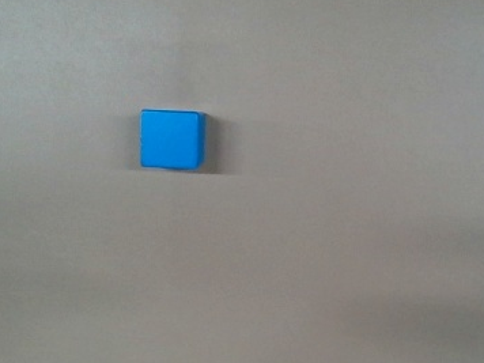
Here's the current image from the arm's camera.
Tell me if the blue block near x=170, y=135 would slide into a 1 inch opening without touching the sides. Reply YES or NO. NO
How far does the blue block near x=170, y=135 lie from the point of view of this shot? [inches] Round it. 18 inches
